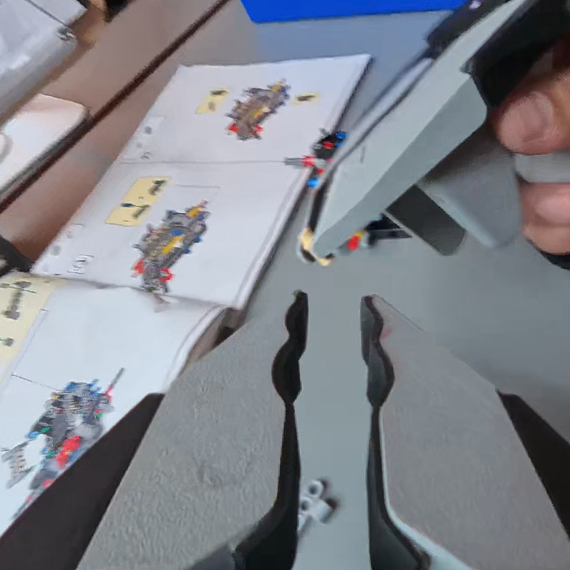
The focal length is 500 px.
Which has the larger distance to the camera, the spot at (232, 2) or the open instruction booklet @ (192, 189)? spot at (232, 2)
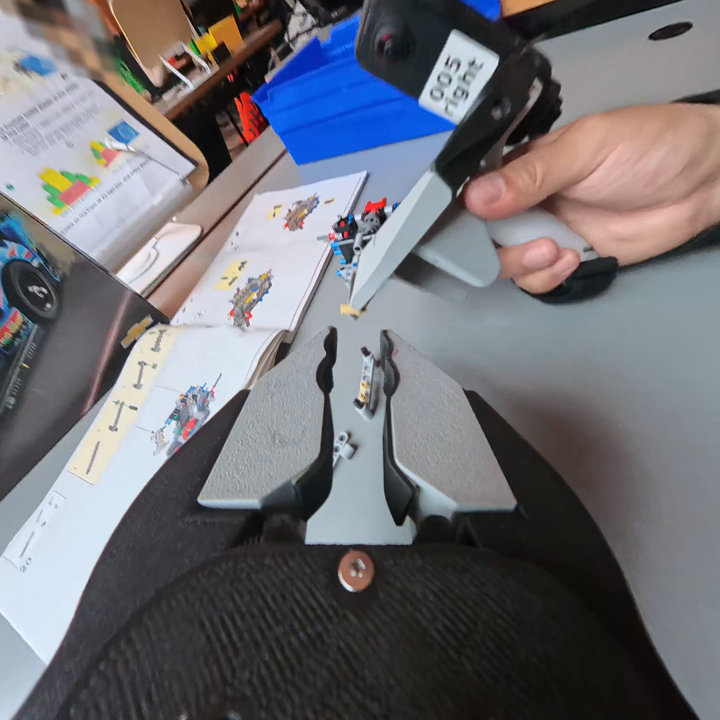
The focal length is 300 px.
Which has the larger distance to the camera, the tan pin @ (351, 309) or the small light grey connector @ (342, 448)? small light grey connector
